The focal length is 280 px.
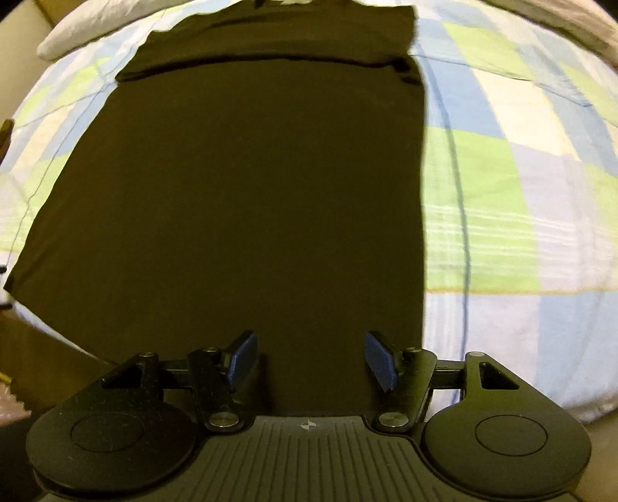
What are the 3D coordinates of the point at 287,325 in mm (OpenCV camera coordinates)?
(-9, 33, 179)

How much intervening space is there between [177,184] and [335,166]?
0.424 feet

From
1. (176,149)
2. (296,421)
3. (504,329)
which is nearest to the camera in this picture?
(296,421)

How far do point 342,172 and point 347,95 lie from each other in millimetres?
95

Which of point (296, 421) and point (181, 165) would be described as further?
point (181, 165)

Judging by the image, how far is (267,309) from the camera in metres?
0.18

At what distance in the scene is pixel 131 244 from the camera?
0.677 feet

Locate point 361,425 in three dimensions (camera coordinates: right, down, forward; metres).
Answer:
(0.014, 0.035, 0.059)

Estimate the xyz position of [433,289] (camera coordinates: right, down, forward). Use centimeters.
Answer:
(8.8, 1.2, 18.0)

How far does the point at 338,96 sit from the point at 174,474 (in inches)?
11.16

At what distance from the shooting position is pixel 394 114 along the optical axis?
22.2 centimetres

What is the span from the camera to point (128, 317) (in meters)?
0.19

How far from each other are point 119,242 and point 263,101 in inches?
7.18

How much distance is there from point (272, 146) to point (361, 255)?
11.5 cm

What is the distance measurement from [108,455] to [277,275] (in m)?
0.15

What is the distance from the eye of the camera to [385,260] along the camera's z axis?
7.31 inches

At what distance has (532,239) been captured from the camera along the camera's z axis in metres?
0.19

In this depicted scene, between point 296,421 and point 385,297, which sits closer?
point 296,421

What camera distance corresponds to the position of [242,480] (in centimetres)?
4.2

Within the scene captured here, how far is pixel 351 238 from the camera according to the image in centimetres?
19.1

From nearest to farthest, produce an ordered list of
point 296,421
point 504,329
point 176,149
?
point 296,421, point 504,329, point 176,149

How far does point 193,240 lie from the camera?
0.20 metres
